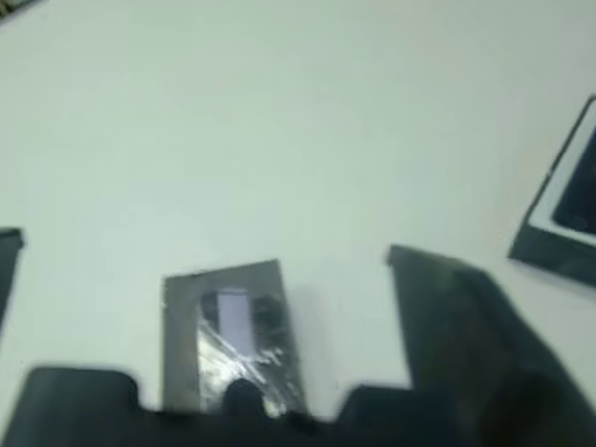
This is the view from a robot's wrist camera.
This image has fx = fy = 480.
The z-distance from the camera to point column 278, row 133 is 345 millimeters.
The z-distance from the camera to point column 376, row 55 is 399 millimeters.
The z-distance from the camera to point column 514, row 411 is 76 millimeters.
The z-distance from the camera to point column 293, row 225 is 283 millimeters.
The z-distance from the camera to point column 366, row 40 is 415 millimeters.
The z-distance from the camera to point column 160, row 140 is 358 millimeters.
